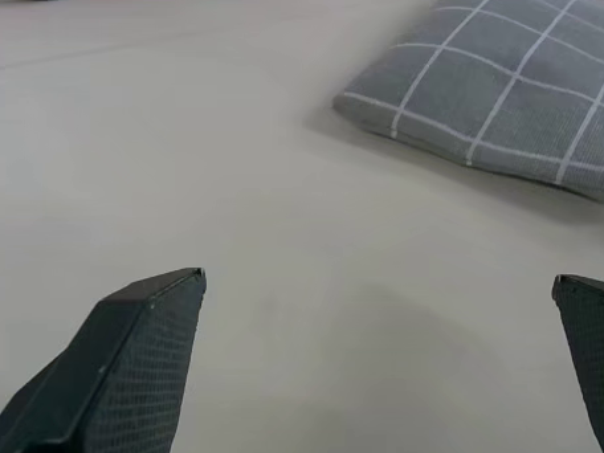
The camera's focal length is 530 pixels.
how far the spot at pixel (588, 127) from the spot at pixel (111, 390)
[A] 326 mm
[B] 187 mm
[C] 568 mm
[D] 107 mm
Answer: B
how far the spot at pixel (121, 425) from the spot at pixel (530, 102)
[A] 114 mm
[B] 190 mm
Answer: B
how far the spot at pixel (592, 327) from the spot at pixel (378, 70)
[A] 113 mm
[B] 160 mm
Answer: B
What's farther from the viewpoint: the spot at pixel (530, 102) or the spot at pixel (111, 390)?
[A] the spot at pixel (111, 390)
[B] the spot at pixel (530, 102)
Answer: B
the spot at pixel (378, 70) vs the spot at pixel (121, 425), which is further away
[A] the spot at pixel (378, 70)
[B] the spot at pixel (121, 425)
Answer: A
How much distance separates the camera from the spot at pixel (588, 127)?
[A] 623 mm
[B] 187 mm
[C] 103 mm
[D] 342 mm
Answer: B
